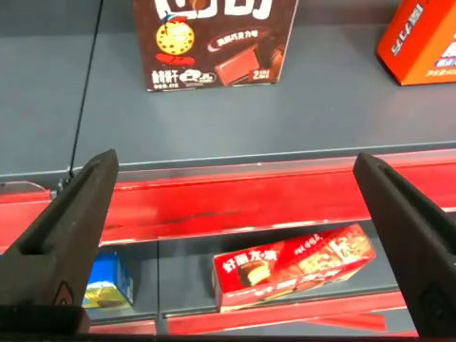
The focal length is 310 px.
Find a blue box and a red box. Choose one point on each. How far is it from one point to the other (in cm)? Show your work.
Blue box: pixel (104, 279), depth ≈ 42.9 cm
Red box: pixel (294, 266), depth ≈ 45.4 cm
Gap in the image plane ≈ 27.1 cm
Depth gap = 45.4 - 42.9 = 2.5 cm
Straight-line distance = sqrt(gap in the image plane^2 + depth gap^2) = sqrt(27.1^2 + 2.5^2) = 27.2 cm
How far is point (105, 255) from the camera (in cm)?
45.7
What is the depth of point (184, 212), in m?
0.188
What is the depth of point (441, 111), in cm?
20.6
